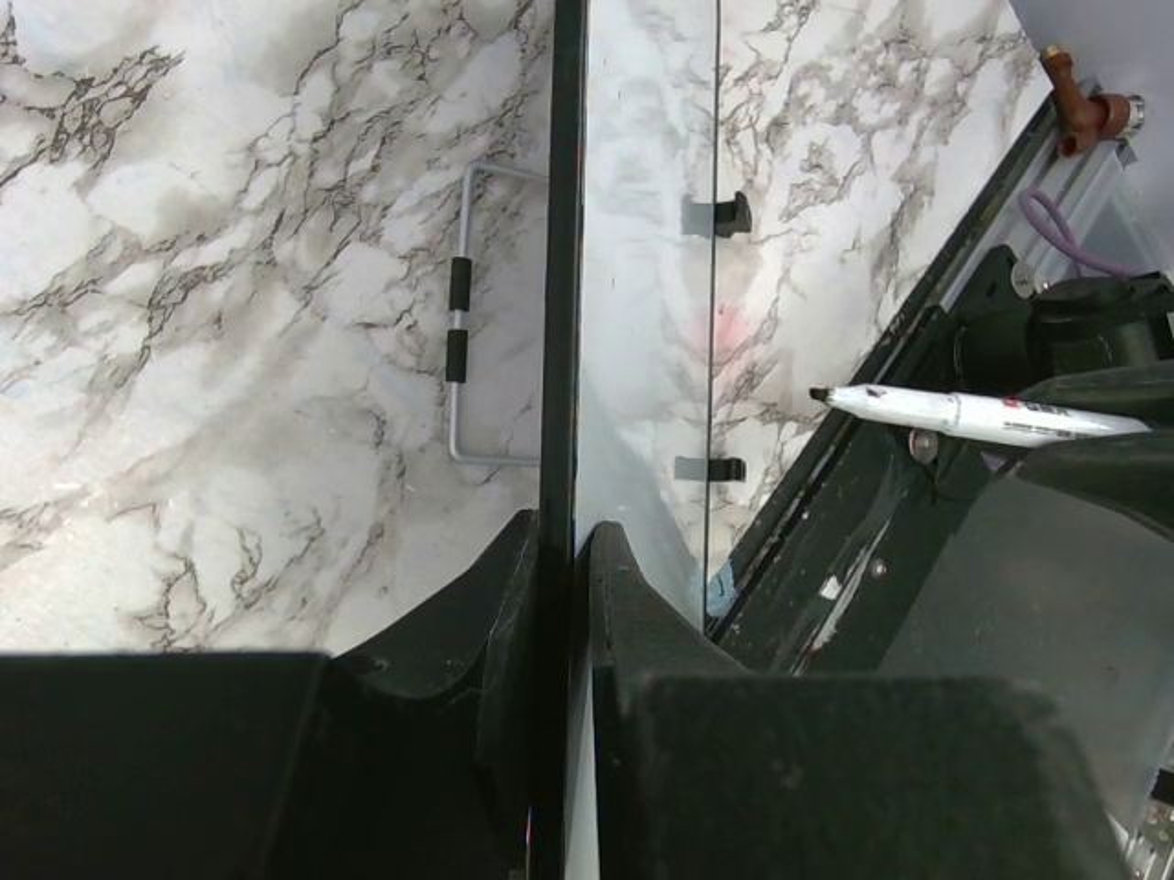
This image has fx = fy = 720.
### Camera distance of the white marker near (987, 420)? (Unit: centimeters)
16.3

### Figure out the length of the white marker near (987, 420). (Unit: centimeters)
6.7

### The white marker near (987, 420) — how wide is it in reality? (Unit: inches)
0.4

